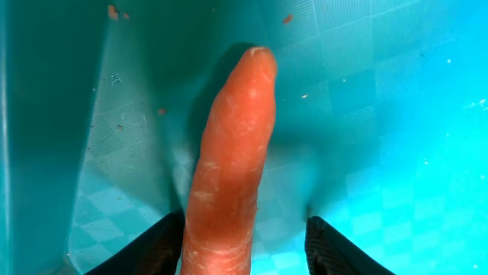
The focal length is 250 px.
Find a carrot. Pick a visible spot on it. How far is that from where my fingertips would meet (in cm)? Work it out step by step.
Where the fingertips would meet: pixel (242, 225), depth ≈ 9.5 cm
Carrot: pixel (221, 211), depth ≈ 7.0 cm
Ahead = object depth - fingertip depth = 7.0 - 9.5 = -2.5 cm
Right of the fingertips ≈ -0.6 cm
Down from the fingertips ≈ -1.3 cm
Total distance = sqrt(ahead^2 + right^2 + down^2) = sqrt((-2.5)^2 + (-0.6)^2 + (-1.3)^2) = 2.9 cm
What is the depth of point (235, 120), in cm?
6.1
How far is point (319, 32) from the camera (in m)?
0.063
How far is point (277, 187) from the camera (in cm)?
9.2
